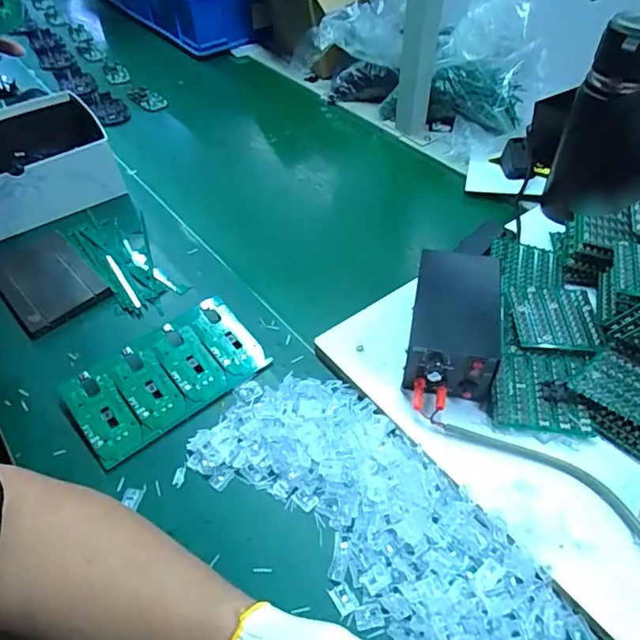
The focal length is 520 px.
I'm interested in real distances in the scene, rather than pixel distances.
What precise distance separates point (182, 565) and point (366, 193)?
0.85m

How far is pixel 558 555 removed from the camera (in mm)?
404

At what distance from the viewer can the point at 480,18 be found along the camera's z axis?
37.35 inches

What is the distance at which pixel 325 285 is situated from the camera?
4.012 ft

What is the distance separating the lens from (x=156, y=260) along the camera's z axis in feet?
2.17

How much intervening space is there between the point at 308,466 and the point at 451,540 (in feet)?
0.43

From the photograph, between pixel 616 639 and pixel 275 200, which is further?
pixel 275 200

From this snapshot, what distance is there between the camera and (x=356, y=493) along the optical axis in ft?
1.46

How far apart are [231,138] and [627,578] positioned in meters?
0.91

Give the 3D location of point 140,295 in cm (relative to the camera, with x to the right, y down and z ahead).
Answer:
(-21.2, -2.8, 61.5)

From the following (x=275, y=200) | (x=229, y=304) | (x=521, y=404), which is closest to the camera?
(x=521, y=404)

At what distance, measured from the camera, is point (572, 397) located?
0.48 metres

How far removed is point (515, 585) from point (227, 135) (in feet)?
2.93

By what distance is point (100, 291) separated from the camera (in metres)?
0.60

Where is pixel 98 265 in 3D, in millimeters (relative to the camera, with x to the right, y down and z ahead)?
(-273, -67, 645)

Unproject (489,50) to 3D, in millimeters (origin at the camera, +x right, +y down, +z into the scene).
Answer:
(311, -495, 958)

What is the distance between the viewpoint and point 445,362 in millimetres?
473

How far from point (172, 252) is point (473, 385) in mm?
403

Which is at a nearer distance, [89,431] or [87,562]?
[87,562]

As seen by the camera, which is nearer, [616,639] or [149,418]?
[616,639]

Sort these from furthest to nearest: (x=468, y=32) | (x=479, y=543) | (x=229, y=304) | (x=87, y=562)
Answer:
(x=468, y=32)
(x=229, y=304)
(x=479, y=543)
(x=87, y=562)

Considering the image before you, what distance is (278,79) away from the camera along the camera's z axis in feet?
3.47

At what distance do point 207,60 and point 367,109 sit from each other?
1.364ft
